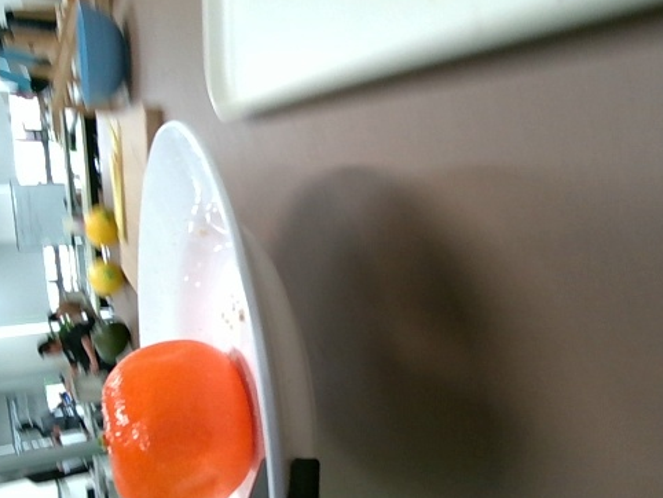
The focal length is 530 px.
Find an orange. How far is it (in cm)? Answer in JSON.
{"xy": [178, 412], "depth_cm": 18.8}
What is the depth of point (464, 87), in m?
0.156
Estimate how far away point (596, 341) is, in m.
0.125
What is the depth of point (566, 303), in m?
0.132
